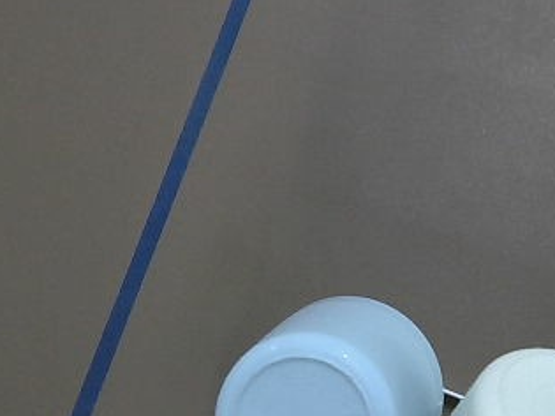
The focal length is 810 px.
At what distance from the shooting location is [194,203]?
1.416 feet

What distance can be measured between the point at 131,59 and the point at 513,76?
20.4 cm

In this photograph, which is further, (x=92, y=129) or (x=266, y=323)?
(x=92, y=129)

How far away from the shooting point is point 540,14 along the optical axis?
1.398 ft

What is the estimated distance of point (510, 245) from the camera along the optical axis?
1.310ft

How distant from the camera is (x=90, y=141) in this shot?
449 mm

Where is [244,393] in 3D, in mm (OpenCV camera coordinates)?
(-10, 56, 245)

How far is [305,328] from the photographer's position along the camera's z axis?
0.250 metres

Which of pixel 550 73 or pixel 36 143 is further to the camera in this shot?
pixel 36 143

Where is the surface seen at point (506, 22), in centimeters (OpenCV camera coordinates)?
(12.0, -9.8, 42.8)

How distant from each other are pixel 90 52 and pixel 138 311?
145mm

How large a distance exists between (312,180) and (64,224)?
5.21 inches

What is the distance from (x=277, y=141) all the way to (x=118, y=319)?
0.123 meters

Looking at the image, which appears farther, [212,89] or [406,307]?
[212,89]

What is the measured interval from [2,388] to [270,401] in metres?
0.230

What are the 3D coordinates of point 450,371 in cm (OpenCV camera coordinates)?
(8.4, 8.0, 38.9)

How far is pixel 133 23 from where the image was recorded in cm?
46.2

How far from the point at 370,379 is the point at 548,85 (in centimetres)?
24.1

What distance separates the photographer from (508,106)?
41.7 cm

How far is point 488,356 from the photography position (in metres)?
0.387

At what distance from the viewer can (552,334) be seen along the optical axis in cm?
38.5
